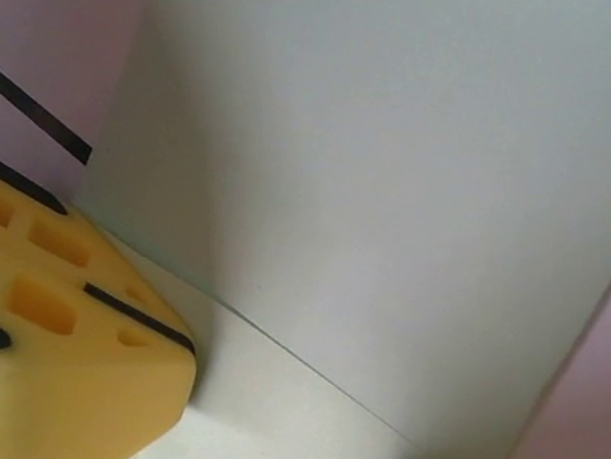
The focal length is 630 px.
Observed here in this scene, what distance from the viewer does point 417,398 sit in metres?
0.091

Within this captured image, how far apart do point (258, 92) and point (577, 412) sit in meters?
0.071

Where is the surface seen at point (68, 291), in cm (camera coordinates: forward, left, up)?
(9.9, 3.6, -1.0)

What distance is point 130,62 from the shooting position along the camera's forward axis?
0.125 metres

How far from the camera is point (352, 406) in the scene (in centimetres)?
9.7

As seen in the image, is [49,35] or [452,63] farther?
[49,35]

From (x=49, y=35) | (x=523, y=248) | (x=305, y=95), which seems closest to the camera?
(x=523, y=248)

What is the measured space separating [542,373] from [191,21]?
0.277 feet

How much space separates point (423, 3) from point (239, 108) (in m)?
0.036

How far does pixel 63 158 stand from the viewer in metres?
0.135

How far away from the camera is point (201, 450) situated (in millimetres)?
114

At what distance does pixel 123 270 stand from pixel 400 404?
56 mm

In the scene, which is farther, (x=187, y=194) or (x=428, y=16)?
(x=187, y=194)

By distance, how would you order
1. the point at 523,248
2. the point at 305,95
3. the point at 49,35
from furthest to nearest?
1. the point at 49,35
2. the point at 305,95
3. the point at 523,248

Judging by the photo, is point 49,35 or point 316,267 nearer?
point 316,267

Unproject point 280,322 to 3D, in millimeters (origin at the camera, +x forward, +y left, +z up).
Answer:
(105, 4, -16)

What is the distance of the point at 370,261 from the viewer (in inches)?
3.78

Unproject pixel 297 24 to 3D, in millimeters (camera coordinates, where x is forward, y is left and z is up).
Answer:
(105, 1, 33)

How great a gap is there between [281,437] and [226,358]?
0.056 ft

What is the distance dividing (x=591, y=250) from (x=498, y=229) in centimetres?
1.3

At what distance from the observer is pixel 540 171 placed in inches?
3.25

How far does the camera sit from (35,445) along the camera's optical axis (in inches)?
3.38

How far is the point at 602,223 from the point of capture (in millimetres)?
78
